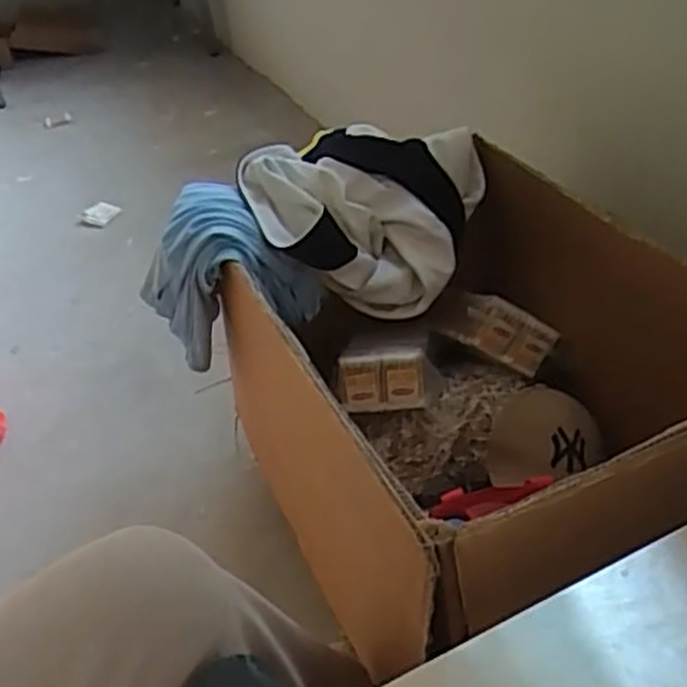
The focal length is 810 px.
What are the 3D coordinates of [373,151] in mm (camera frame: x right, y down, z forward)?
(41, -266, 1107)

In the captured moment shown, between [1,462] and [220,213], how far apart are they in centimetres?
68.7

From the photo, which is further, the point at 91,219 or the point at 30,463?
the point at 91,219

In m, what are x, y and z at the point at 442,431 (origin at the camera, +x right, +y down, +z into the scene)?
(0.133, 0.118, 1.097)

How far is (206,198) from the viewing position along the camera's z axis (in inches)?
39.58

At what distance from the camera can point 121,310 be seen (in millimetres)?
1608

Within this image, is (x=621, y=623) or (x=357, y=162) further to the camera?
(x=357, y=162)

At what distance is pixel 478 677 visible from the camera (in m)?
0.47

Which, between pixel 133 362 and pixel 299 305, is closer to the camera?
pixel 299 305

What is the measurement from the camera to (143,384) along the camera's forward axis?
4.728 ft

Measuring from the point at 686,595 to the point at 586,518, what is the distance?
0.459 feet

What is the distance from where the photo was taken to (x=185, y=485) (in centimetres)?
125.0

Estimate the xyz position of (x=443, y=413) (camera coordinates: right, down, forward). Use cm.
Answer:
(13.6, 9.4, 110.2)

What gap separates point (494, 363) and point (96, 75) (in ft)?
6.52

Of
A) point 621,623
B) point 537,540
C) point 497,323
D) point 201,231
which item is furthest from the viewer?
point 497,323

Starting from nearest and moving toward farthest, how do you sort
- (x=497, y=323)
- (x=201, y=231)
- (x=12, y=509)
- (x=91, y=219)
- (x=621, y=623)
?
(x=621, y=623), (x=201, y=231), (x=497, y=323), (x=12, y=509), (x=91, y=219)

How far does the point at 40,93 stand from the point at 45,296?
1136 millimetres

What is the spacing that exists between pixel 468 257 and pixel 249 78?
154.0 centimetres

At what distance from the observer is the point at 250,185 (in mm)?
1010

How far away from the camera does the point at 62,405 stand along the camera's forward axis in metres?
1.47

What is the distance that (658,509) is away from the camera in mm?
643

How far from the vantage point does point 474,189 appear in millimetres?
1127

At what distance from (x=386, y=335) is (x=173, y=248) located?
0.32 metres
